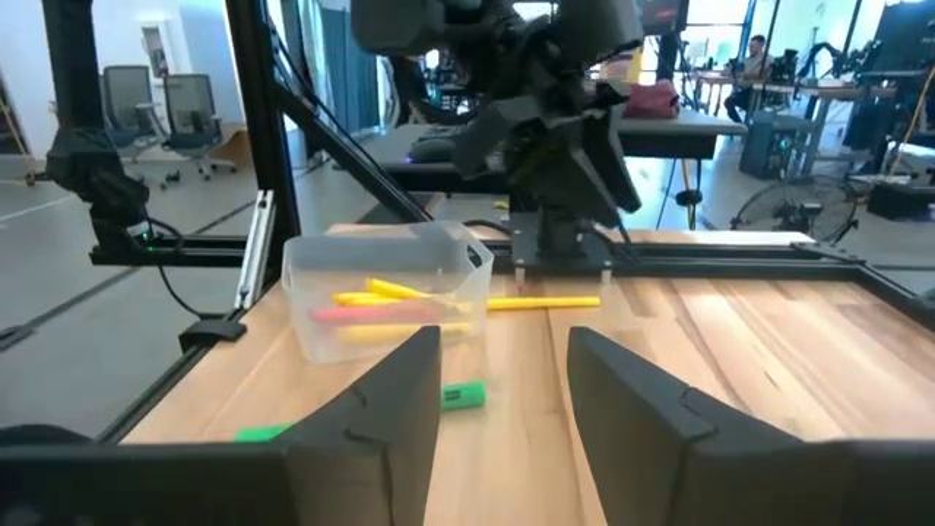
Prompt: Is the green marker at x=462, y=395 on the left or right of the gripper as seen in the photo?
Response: To grasp the green marker at x=462, y=395, the jaws have to slide left.

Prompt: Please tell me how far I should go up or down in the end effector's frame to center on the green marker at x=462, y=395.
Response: Relative to where the jaws point in the wrist view, the green marker at x=462, y=395 is 17.0cm down.

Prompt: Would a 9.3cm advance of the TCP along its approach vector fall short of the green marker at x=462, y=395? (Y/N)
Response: Y.

